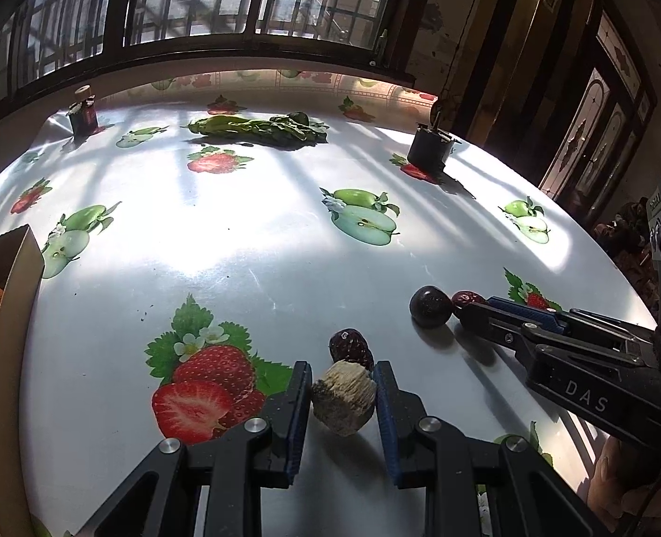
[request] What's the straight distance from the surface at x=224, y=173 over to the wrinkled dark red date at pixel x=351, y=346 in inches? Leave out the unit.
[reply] 8.8
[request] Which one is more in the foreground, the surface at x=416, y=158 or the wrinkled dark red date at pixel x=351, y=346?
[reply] wrinkled dark red date at pixel x=351, y=346
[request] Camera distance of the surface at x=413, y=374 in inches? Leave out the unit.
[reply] 5.7
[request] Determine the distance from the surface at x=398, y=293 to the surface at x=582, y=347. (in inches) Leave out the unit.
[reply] 4.8
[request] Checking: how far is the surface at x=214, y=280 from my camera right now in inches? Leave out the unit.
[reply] 6.6
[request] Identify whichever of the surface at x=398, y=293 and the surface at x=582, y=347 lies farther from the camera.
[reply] surface at x=398, y=293
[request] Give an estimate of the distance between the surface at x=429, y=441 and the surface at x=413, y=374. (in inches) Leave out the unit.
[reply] 3.3
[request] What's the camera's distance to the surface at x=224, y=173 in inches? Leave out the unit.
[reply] 10.5
